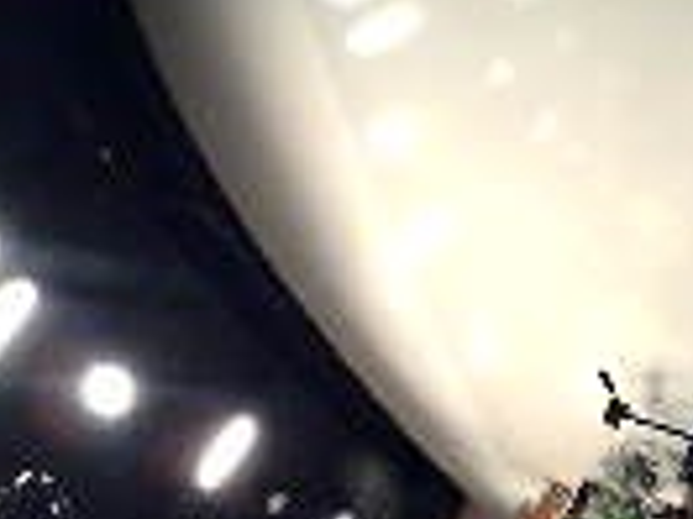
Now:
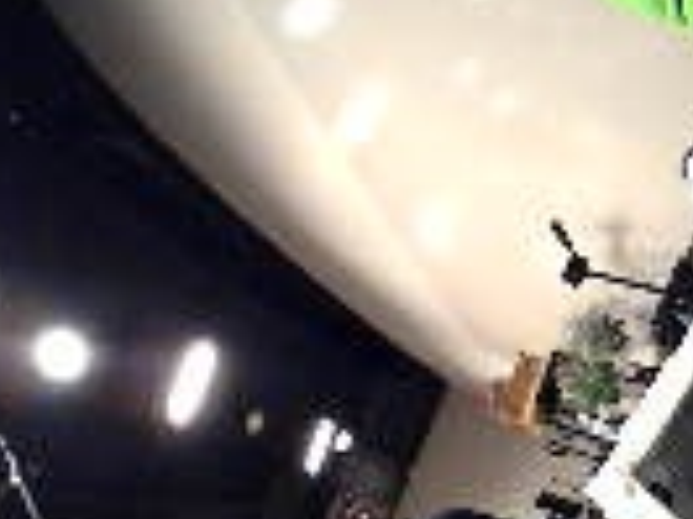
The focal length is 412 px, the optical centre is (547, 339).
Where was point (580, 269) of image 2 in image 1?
[619, 413]
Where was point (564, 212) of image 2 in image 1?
[609, 354]
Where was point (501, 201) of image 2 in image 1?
[546, 330]
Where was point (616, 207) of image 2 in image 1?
[658, 354]
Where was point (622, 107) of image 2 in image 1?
[669, 276]
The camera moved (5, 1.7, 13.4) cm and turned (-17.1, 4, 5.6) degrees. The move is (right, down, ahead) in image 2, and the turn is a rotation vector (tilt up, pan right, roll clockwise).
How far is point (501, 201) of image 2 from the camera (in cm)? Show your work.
Match in image 1: (546, 330)
Lens distortion: small
Corrected for the turn = (546, 330) rotated by (17.1, -4, -5.6) degrees = (509, 204)
Shift in x = 509 − 501 = 8 px, too small to triangulate
Estimated depth ≈ 130.0 cm
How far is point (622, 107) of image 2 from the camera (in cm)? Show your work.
Match in image 1: (669, 276)
Lens distortion: too large to triangulate
Estimated depth ≈ 79.8 cm
